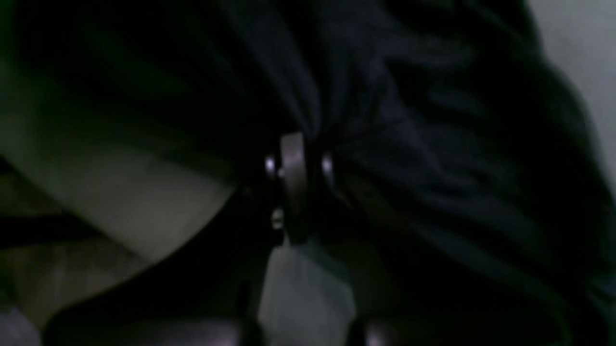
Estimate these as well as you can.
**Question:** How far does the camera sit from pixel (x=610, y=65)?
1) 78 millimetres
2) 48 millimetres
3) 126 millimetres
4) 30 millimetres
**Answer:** 3) 126 millimetres

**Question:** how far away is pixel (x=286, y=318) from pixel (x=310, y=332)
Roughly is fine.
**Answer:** 15 millimetres

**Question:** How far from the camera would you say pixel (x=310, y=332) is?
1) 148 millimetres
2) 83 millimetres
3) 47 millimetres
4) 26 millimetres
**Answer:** 1) 148 millimetres

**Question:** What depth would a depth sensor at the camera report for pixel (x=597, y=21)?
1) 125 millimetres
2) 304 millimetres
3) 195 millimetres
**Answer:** 1) 125 millimetres

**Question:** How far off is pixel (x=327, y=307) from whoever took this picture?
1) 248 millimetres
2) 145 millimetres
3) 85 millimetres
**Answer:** 2) 145 millimetres

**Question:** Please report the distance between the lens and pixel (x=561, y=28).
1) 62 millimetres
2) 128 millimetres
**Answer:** 2) 128 millimetres

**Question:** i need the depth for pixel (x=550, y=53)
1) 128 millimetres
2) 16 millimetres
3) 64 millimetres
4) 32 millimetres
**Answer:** 1) 128 millimetres

